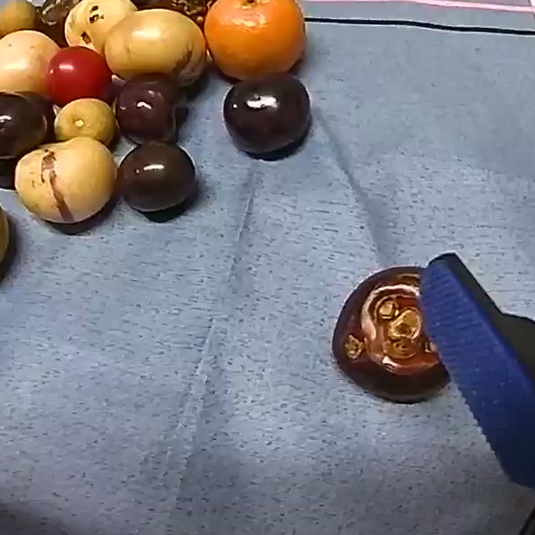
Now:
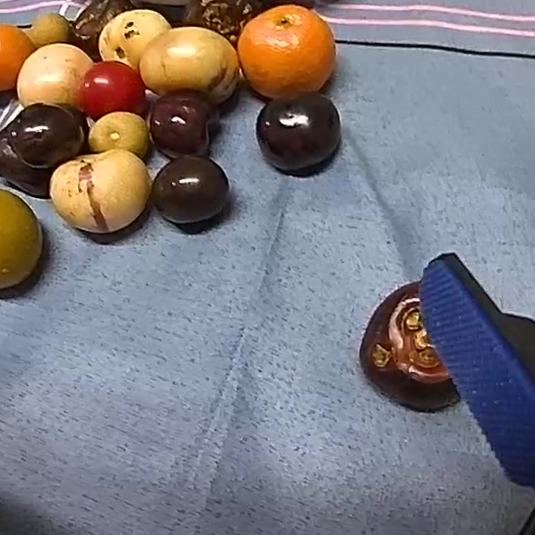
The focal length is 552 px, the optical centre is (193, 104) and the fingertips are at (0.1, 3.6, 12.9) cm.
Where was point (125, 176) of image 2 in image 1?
[88, 164]
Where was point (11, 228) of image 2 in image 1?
out of view
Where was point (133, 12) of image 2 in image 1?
out of view
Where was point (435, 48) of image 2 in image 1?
[408, 25]
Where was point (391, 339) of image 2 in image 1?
[364, 329]
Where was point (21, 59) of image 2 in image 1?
out of view
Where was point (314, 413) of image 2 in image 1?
[286, 406]
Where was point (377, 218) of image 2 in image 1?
[350, 202]
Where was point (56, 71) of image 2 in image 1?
[22, 58]
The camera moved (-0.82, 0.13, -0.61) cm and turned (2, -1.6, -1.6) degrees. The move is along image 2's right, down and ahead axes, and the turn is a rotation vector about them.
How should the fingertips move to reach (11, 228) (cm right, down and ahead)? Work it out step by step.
Same point in image 1: out of view, so can't triangulate
Depth by eye ~ 19.8 cm
Right of the camera ~ -7.0 cm
Down from the camera ~ 4.7 cm
Offset = (right, down, depth) - fingertips = (-7.0, 4.7, 19.8) - (0.1, 3.6, 12.9) = (-7.1, 1.1, 6.9) cm
Between the fingers? no
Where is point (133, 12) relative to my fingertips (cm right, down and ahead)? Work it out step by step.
Same point in image 1: out of view, so can't triangulate
Depth by eye ~ 28.2 cm
Right of the camera = (x - centre x) * depth / focal length = (133 - 193) * 28.2 / 552 = -3.1 cm
Down from the camera = (y - centre y) * depth / focal length = (12 - 104) * 28.2 / 552 = -4.7 cm
Offset = (right, down, depth) - fingertips = (-3.1, -4.7, 28.2) - (0.1, 3.6, 12.9) = (-3.2, -8.3, 15.3) cm
Between the fingers? no
